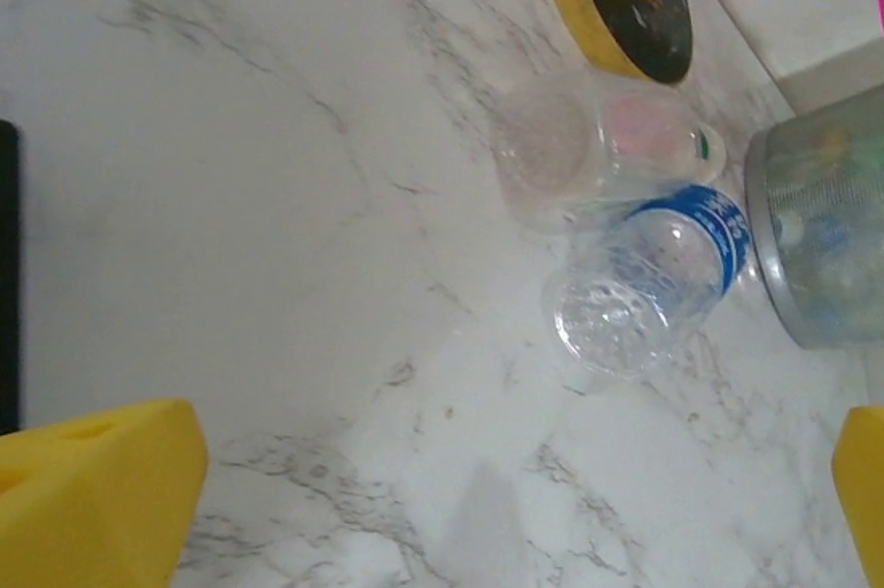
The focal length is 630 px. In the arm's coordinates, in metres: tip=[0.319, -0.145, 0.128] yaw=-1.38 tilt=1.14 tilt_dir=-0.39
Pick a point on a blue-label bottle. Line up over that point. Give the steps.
Blue-label bottle: at (659, 278)
Where the gripper would land: (184, 442)
Error right in the picture ≈ 0.162 m
Error up in the picture ≈ 0.073 m
Picture right, in the arm's axes = (cos(yaw), sin(yaw)) = (cos(-1.38), sin(-1.38)) = (0.190, -0.982)
Picture up, in the arm's axes = (-sin(yaw), cos(yaw)) = (0.982, 0.190)
Move = error right × picture right + error up × picture up = 0.162 × (0.190, -0.982) + 0.073 × (0.982, 0.190) = (0.102, -0.145) m
Goal = tip + move = (0.319, -0.145) + (0.102, -0.145) = (0.421, -0.290) m
Length of the move = √(0.102² + (-0.145)²) = 0.177 m
Lined up before the move (within 0.02 m)? 0.177 ≥ 0.02, so no
